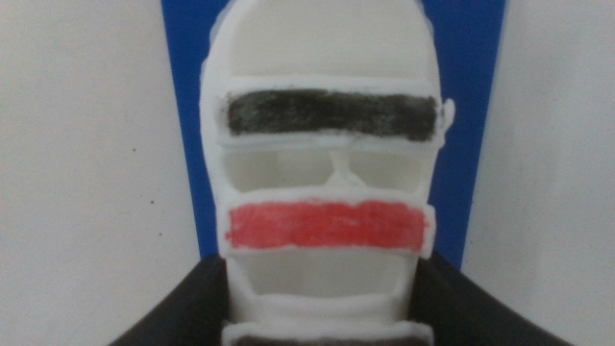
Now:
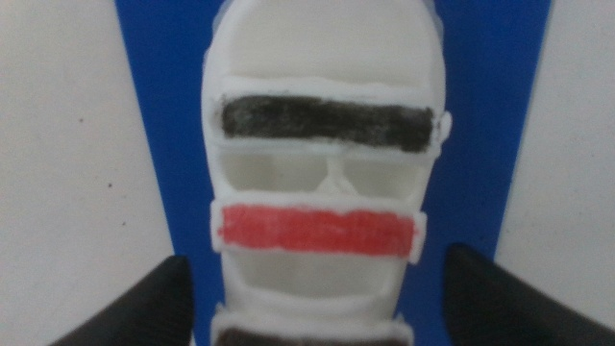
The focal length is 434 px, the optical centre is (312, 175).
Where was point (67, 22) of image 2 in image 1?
[131, 80]
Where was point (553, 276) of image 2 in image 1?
[515, 286]
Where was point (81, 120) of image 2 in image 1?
[134, 154]
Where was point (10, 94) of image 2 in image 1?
[79, 133]
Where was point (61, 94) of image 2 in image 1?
[121, 134]
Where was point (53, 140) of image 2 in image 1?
[110, 170]
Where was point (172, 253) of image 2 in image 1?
[198, 263]
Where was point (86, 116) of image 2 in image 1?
[138, 151]
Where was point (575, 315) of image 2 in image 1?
on the gripper
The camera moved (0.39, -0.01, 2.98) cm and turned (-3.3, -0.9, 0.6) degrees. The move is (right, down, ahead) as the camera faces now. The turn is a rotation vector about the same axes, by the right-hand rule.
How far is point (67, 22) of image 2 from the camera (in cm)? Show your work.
Match in image 1: (131, 80)
Lens distortion: small
Without the rotation = (131, 80) rotated by (3.3, 0.9, -0.6) degrees = (135, 56)
Shift in x = 135 - 67 = 68 px
Pixels from centre = 135 - 312 = -177 px
Depth = (focal length · move right - pixels from centre · move ahead) / shift = (434 · 0.39 - (-177) · 2.98) / 68 = (169.26 - (-527.46)) / 68 = 696.72 / 68 = 10.2 cm
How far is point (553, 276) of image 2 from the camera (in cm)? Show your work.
Match in image 1: (515, 286)
Lens distortion: small
Without the rotation = (515, 286) rotated by (3.3, 0.9, -0.6) degrees = (522, 258)
Shift in x = 522 - 553 = -31 px
Pixels from centre = 522 - 312 = 210 px
Depth = (focal length · move right - pixels from centre · move ahead) / shift = (434 · 0.39 - 210 · 2.98) / (-31) = (169.26 - 625.8) / (-31) = -456.54 / (-31) = 14.7 cm
